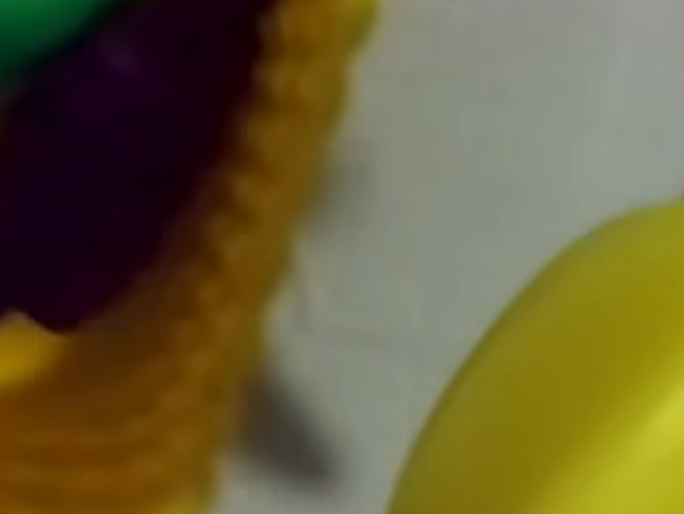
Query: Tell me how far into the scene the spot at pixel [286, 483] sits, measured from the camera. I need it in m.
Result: Roughly 0.334 meters
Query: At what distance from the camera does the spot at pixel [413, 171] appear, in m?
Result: Roughly 0.319 meters
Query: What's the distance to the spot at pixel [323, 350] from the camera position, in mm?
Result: Roughly 329 millimeters
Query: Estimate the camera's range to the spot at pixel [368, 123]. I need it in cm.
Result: Roughly 31.5 centimeters
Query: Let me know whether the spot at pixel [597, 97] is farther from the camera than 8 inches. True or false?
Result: True
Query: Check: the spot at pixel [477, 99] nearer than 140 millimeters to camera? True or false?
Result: False
